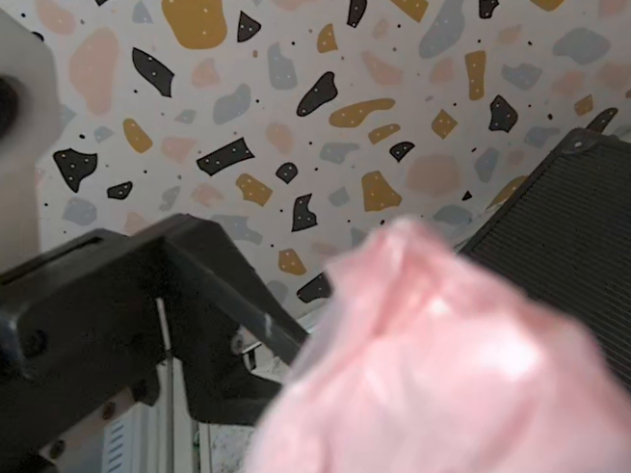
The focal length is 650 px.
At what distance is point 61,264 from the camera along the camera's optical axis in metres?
0.184

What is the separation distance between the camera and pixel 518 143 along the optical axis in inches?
27.22

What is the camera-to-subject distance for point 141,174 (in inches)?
25.26

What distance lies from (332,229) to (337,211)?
0.074 ft

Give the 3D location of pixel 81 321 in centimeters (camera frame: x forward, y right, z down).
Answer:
(17.6, -6.2, 2.1)

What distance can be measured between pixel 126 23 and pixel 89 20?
0.030 meters

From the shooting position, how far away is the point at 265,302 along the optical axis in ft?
0.654

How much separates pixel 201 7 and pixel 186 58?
0.152 ft

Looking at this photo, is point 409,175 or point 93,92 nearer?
point 93,92

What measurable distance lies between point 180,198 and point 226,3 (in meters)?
0.193

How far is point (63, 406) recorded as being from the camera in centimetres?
18.0

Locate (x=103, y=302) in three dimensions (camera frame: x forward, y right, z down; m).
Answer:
(0.182, -0.058, 0.016)

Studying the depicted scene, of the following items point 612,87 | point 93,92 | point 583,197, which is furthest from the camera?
point 612,87

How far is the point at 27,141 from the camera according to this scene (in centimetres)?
14.5

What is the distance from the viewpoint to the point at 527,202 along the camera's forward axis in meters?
0.562

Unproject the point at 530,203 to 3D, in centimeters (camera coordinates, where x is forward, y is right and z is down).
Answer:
(56.0, 19.0, -2.8)

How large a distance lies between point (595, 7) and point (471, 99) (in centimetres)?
14.5

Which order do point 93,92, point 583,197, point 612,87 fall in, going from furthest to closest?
1. point 612,87
2. point 93,92
3. point 583,197

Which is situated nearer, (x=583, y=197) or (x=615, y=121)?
(x=583, y=197)

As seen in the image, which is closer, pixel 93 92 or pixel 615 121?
pixel 93 92

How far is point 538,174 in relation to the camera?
1.896 feet

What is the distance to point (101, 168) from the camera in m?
0.631

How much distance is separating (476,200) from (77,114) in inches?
16.70
